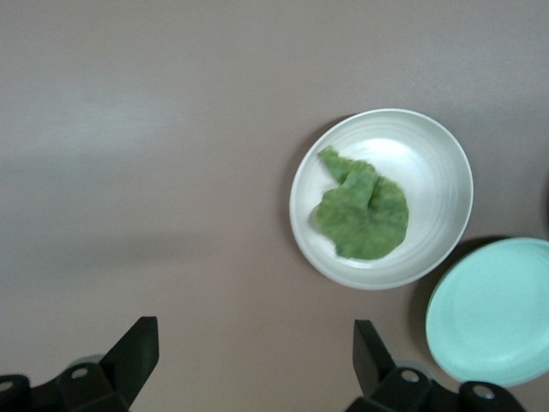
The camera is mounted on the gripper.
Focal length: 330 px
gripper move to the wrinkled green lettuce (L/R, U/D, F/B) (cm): 10.4 right, 4.0 up, 20.4 forward
